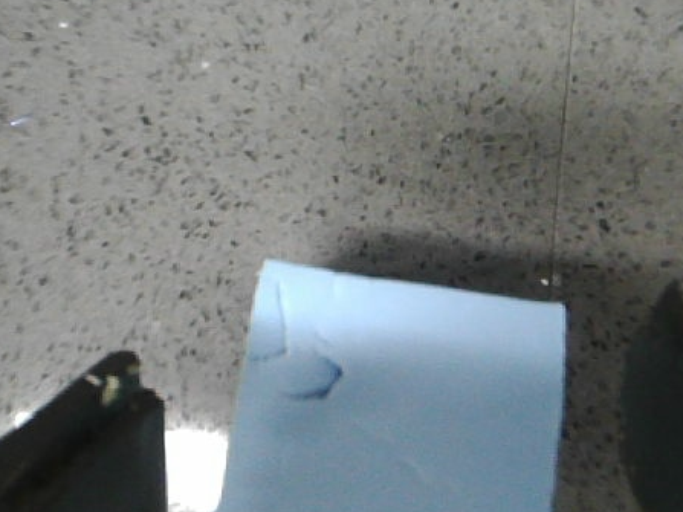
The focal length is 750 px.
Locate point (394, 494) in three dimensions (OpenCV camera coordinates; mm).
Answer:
(10, 44, 144)

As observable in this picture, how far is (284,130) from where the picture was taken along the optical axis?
21.4 cm

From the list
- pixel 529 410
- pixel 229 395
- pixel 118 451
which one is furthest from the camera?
pixel 229 395

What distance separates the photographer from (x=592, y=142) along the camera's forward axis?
20.7 cm

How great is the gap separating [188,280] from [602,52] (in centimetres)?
13.4

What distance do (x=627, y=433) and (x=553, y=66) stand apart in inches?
5.00

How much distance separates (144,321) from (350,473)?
89mm

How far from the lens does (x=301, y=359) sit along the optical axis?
149mm

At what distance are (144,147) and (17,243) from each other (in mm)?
44

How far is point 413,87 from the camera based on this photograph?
8.39 inches

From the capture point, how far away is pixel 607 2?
21.1 cm

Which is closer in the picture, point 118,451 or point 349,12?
point 118,451

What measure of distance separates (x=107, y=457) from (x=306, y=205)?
0.393 ft

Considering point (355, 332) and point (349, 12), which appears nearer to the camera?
point (355, 332)

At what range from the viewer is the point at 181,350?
21.0 centimetres

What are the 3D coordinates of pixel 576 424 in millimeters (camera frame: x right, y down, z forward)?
(62, 44, 200)

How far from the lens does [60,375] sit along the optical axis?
21.1cm

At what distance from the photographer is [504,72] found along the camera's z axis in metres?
0.211

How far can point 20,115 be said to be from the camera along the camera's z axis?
0.221 m

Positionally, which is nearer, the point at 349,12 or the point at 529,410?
the point at 529,410

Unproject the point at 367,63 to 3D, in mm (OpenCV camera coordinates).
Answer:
(7, -56, 215)

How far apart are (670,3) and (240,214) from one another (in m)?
0.137

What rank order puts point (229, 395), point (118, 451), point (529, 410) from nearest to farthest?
point (118, 451) → point (529, 410) → point (229, 395)
